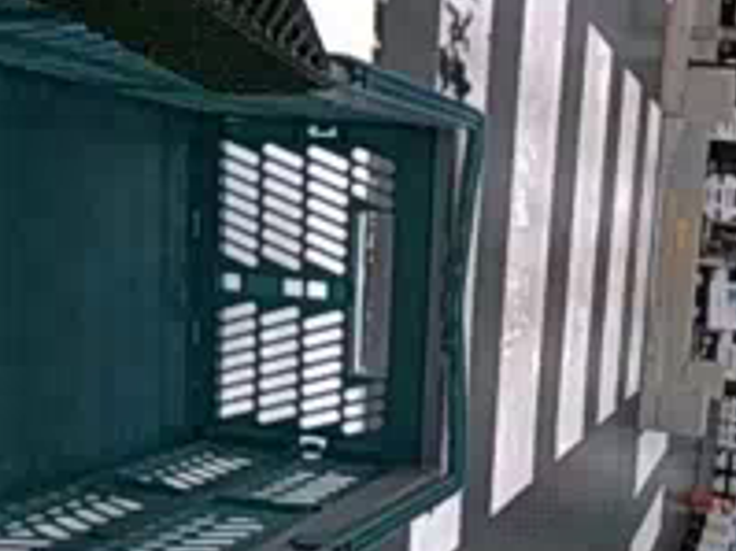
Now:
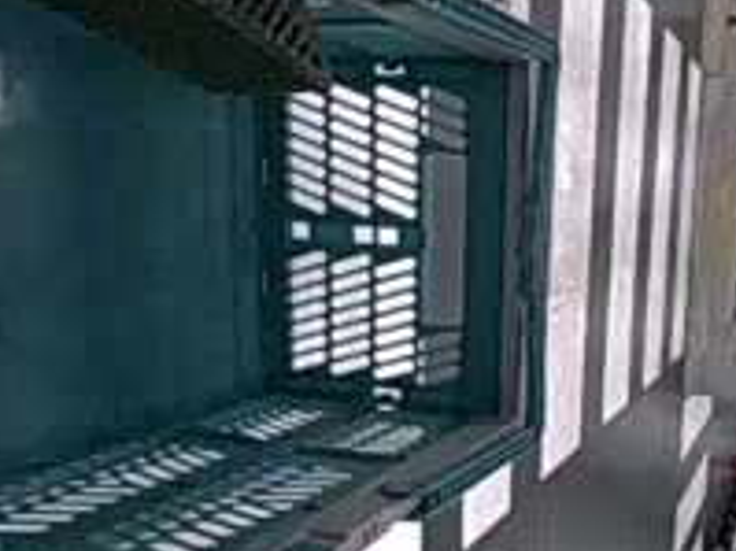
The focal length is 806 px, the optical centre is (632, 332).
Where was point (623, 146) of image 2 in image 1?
[581, 183]
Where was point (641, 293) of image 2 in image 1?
[597, 328]
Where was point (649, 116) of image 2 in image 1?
[607, 154]
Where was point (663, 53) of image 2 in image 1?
[623, 94]
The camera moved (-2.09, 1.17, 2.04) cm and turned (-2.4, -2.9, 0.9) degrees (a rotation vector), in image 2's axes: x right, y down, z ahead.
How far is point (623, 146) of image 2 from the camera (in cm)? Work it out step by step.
Match in image 1: (581, 183)
Lens distortion: small
Without the rotation = (581, 183) rotated by (2.4, 2.9, -0.9) degrees = (619, 149)
Shift in x = 619 - 623 = -4 px, too small to triangulate
Depth ≈ 410.4 cm
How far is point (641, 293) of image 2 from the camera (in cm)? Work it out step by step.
Match in image 1: (597, 328)
Lens distortion: small
Without the rotation = (597, 328) rotated by (2.4, 2.9, -0.9) degrees = (637, 294)
Shift in x = 637 - 641 = -4 px, too small to triangulate
Depth ≈ 488.8 cm
